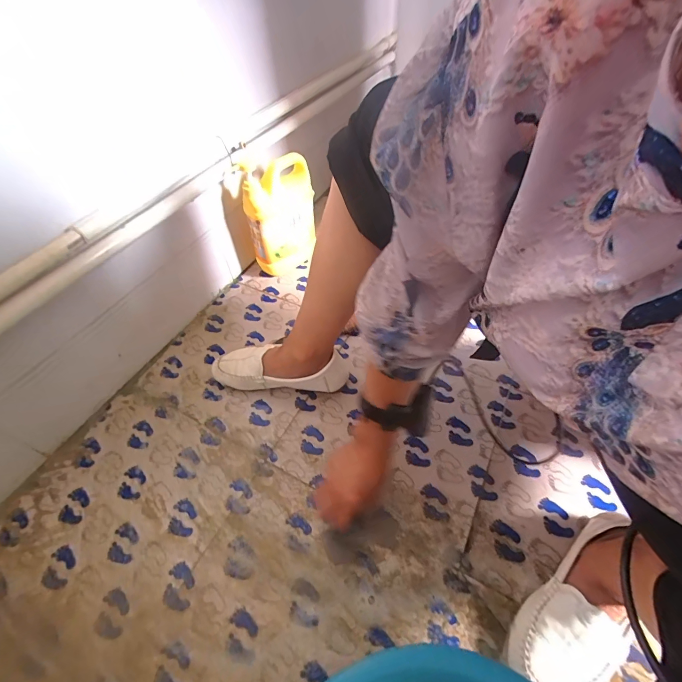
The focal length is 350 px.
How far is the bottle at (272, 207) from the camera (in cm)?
74.4
